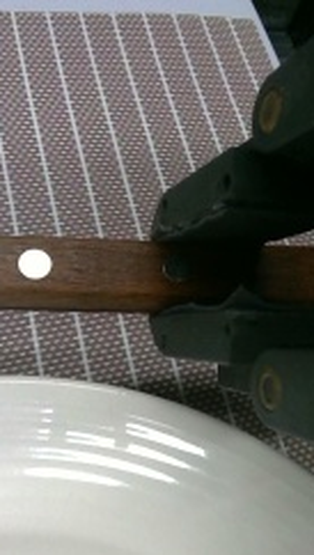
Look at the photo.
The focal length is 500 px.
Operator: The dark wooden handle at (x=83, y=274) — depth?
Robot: 9.4 cm
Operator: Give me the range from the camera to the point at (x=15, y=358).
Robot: 13.8 cm
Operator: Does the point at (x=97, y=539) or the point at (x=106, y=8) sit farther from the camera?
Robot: the point at (x=106, y=8)
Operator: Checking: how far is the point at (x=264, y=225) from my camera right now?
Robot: 8.6 cm
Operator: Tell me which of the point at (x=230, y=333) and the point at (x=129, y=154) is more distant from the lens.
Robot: the point at (x=129, y=154)
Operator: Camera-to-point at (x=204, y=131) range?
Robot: 18.9 cm
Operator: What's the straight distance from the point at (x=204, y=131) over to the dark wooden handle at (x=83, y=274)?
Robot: 11.3 cm
